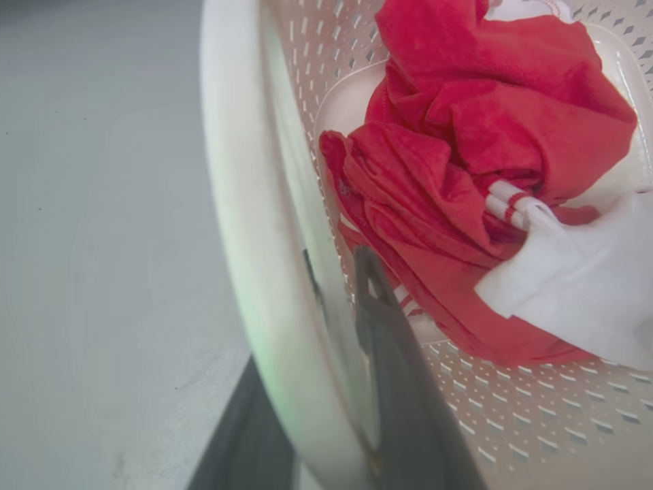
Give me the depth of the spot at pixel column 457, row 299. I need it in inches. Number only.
6
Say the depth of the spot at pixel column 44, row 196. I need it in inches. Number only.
10
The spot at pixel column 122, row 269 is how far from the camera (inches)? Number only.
11
